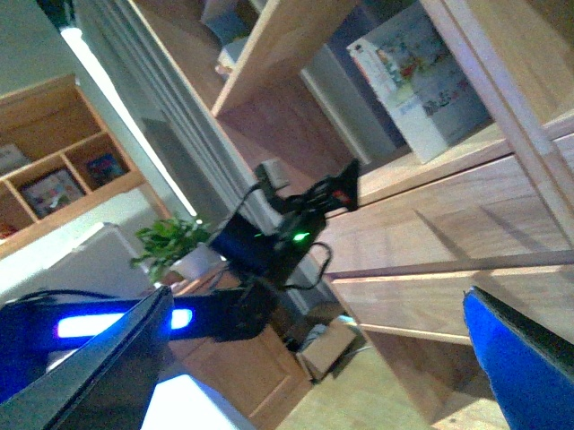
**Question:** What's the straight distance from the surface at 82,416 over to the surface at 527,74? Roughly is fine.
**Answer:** 46cm

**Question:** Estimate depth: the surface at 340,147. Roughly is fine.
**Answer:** 95cm

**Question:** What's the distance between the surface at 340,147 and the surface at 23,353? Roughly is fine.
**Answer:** 80cm

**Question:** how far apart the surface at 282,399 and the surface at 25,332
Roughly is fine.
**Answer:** 145cm

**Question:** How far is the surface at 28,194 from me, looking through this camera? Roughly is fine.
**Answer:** 141cm

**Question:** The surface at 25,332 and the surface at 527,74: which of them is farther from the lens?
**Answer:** the surface at 527,74

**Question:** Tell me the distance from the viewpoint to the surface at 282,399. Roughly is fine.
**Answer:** 157cm

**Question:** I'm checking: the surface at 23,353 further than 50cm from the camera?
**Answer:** no

